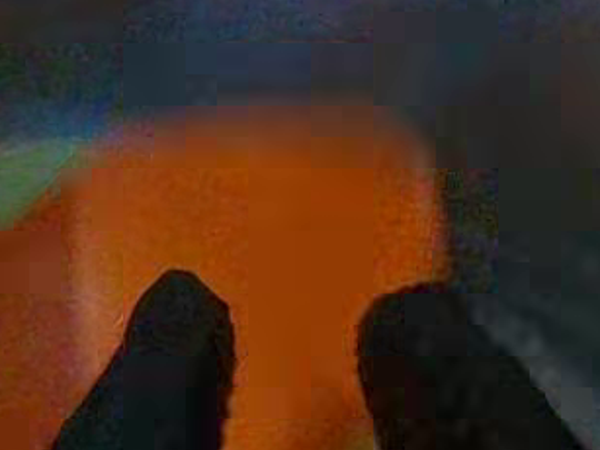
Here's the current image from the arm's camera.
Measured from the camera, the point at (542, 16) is 26.1 cm away.
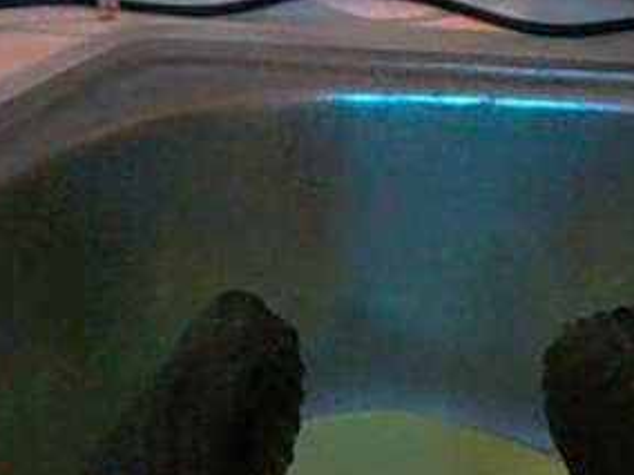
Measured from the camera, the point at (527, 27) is 38.9 cm away.
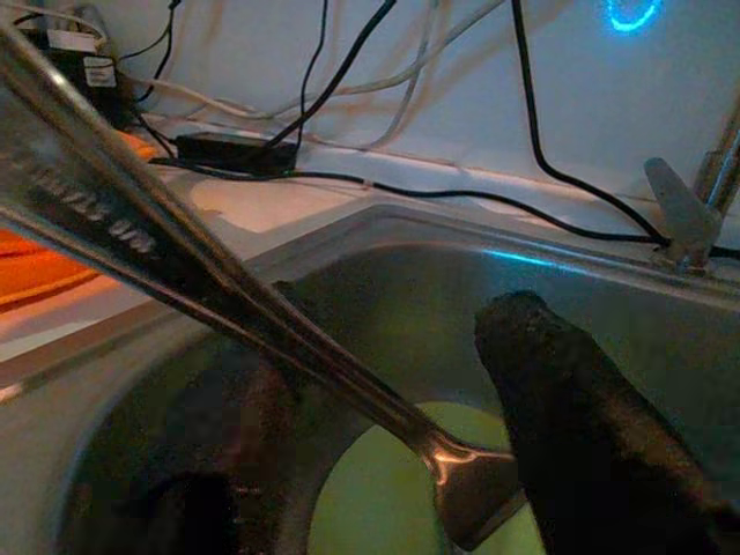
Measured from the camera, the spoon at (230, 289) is 7.8 cm away.
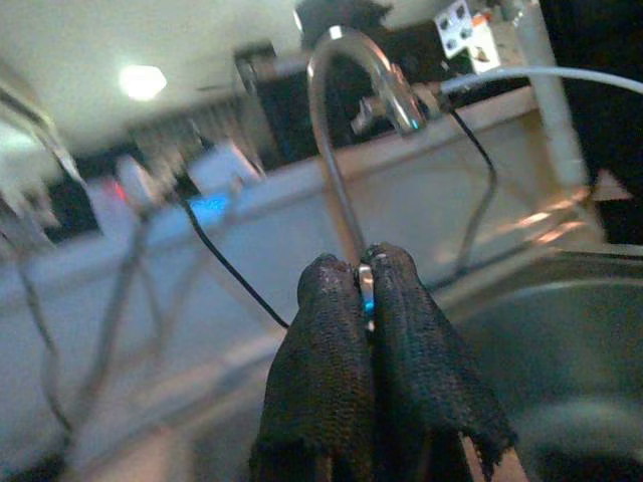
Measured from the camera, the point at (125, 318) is 44.7 cm away.
